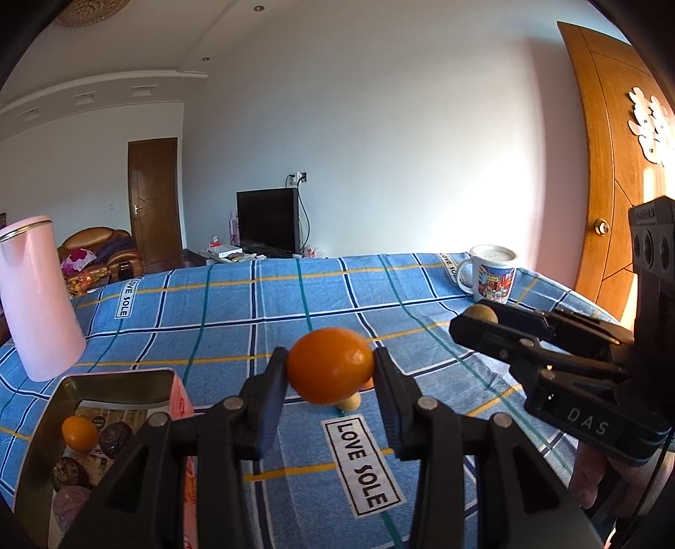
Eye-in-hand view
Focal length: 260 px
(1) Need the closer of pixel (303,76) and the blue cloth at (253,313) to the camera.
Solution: The blue cloth at (253,313).
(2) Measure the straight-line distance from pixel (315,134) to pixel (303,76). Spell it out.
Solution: Fifty-three centimetres.
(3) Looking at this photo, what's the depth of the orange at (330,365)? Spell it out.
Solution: Ten centimetres.
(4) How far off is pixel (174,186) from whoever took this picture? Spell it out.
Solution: Three hundred forty-seven centimetres.
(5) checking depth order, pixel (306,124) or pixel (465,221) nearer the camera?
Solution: Pixel (465,221).
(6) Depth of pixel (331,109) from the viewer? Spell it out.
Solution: One hundred thirty-four centimetres.
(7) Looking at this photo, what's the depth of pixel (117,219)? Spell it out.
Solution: Two hundred eighty-three centimetres.
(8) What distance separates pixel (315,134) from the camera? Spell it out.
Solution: One hundred forty-nine centimetres.
